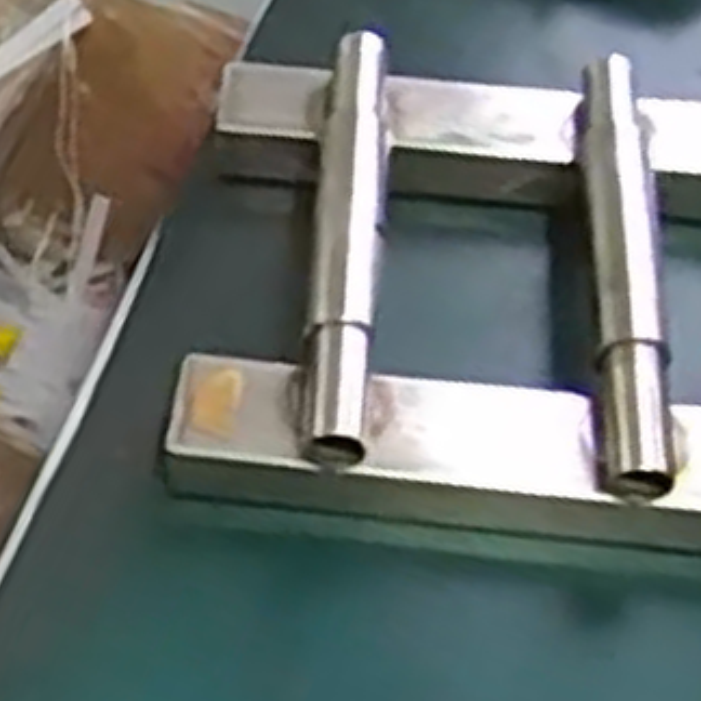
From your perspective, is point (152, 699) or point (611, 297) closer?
point (152, 699)

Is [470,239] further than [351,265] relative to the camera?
Yes

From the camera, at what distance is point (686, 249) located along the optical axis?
1.939 feet

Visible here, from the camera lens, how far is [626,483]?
0.48m

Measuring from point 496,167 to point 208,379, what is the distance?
0.477ft

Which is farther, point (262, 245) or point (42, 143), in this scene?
point (42, 143)

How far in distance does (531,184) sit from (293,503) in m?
0.16

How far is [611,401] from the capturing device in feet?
1.60

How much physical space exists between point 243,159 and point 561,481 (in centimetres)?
17.5

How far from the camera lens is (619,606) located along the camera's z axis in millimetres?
496

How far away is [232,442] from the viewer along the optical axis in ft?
1.59

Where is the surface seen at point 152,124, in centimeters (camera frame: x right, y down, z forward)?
(-14.8, -16.9, 115.1)

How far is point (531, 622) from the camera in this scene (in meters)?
0.49

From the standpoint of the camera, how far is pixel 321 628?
1.567ft

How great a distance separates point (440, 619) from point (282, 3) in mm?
275

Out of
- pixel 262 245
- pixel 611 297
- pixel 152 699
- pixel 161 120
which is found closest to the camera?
pixel 152 699

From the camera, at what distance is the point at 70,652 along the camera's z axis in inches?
18.60

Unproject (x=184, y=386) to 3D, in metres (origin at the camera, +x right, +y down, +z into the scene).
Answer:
(-0.052, 0.011, 0.495)

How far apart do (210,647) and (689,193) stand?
245mm

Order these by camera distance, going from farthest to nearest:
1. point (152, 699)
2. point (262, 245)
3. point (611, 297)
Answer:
point (262, 245), point (611, 297), point (152, 699)

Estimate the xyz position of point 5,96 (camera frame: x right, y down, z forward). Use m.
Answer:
(-0.238, -0.175, 1.049)

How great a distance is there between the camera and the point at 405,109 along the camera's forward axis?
0.57m

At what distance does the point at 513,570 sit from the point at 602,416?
55mm
